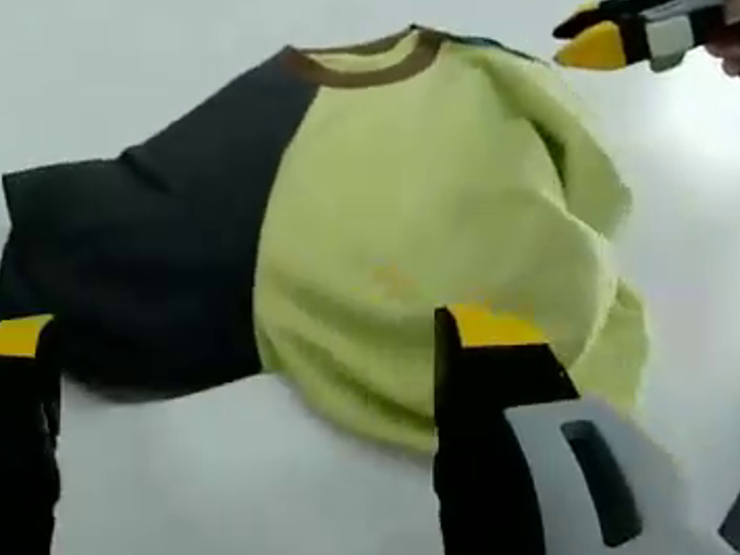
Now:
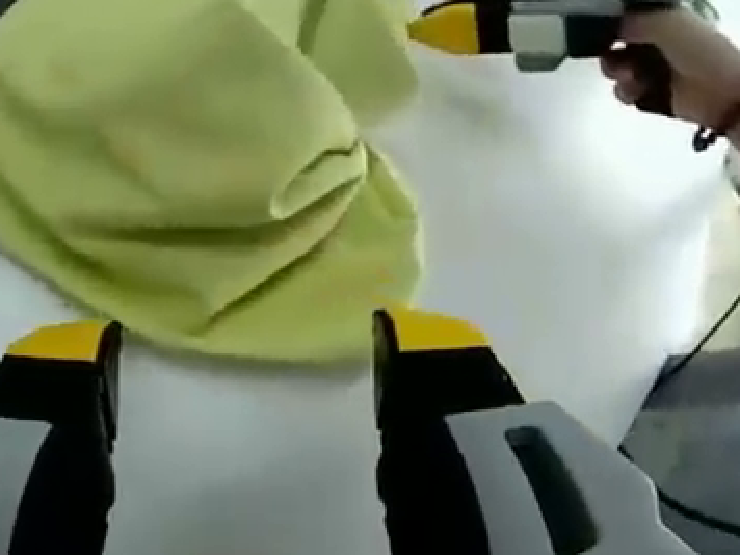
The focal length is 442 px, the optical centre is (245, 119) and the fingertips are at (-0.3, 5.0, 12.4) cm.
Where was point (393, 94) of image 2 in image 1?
[618, 216]
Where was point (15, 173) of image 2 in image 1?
[376, 382]
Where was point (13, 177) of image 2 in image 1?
[376, 387]
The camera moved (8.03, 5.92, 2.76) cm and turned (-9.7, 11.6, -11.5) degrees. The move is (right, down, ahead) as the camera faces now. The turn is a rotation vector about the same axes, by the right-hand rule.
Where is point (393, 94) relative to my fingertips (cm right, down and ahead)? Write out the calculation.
Same point in image 1: (618, 216)
Lens distortion: too large to triangulate
Depth ≈ 16.7 cm
Right of the camera ≈ 5.9 cm
Down from the camera ≈ -1.0 cm
From the fingertips = (right, down, depth) − fingertips = (5.9, -1.0, 16.7) − (-0.3, 5.0, 12.4) = (6.2, -6.0, 4.3) cm
If I closed now, would that point be between the fingertips? no
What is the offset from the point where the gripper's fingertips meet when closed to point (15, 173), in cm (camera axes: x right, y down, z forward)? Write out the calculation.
Same point in image 1: (376, 382)
Lens distortion: too large to triangulate
Depth ≈ 13.7 cm
Right of the camera ≈ -7.9 cm
Down from the camera ≈ 1.9 cm
From the fingertips = (right, down, depth) − fingertips = (-7.9, 1.9, 13.7) − (-0.3, 5.0, 12.4) = (-7.6, -3.1, 1.3) cm
If I closed now, would that point be between the fingertips? no
